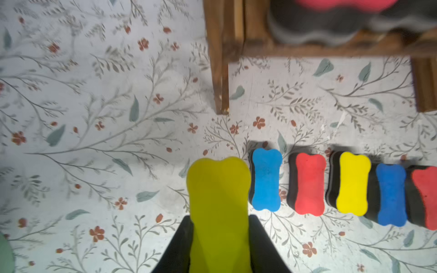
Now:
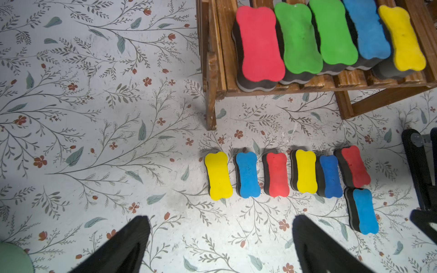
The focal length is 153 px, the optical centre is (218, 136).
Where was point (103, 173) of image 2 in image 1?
[88, 158]
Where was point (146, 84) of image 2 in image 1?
[142, 48]
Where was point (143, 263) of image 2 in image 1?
[129, 269]
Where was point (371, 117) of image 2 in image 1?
out of view
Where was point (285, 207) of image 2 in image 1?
[314, 227]
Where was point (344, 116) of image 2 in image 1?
[423, 106]
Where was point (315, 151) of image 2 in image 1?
[368, 155]
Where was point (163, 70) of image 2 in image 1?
[164, 29]
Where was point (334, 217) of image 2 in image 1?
[383, 249]
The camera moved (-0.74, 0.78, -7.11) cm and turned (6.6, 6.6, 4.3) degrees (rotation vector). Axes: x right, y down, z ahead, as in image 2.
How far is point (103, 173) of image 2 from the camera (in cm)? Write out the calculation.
Same point in image 1: (88, 158)
Lens distortion: small
Without the rotation = (88, 158) rotated by (-6.6, -6.6, -4.3) degrees = (53, 192)
Disparity in x = 53 - 103 = -50 px
Pixels from centre = 53 - 218 = -165 px
Depth = (focal length * move right - pixels from centre * move ahead) / disparity = (153 * (-0.74) - (-165) * (-7.11)) / (-50) = (-113.22 - 1173.15) / (-50) = -1286.37 / (-50) = 25.7 cm
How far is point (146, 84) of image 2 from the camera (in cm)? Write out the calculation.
Same point in image 1: (142, 48)
Lens distortion: small, but non-square pixels can throw off triangulation
Depth by eye ~ 28.9 cm
